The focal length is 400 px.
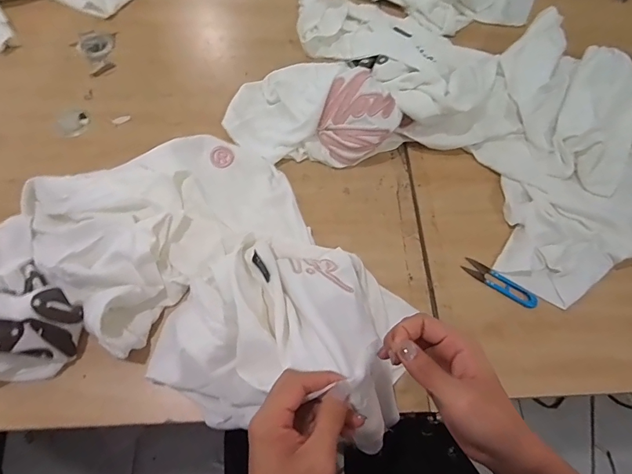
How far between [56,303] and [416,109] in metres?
0.62

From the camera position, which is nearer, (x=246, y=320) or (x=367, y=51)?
(x=246, y=320)

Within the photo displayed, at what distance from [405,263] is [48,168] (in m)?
0.63

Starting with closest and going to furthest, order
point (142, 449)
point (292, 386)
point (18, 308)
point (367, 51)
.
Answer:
point (292, 386) < point (18, 308) < point (367, 51) < point (142, 449)

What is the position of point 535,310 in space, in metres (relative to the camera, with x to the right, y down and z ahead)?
(0.339, 0.113, 0.615)

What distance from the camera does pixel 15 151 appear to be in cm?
69.4

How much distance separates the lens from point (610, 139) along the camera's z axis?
2.229 ft

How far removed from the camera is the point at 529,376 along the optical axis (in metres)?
0.58

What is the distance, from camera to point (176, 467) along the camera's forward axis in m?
1.19

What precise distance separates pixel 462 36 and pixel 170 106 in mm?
674

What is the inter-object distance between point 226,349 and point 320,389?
192 millimetres

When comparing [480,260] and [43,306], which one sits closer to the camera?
[43,306]

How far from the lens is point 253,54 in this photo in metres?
0.84

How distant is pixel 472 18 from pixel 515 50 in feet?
0.72

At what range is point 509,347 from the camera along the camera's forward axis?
59.6cm

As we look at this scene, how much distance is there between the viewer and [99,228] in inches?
23.14

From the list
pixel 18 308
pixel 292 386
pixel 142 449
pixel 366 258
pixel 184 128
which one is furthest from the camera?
pixel 142 449

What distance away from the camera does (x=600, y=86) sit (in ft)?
2.34

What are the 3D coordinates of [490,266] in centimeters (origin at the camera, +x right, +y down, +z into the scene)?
(28.4, 4.7, 64.6)

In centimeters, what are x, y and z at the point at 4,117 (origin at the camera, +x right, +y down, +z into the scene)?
(-56.4, -21.5, 72.1)

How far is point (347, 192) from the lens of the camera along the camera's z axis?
2.288ft

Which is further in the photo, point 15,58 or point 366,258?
point 15,58

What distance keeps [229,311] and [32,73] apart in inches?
25.76
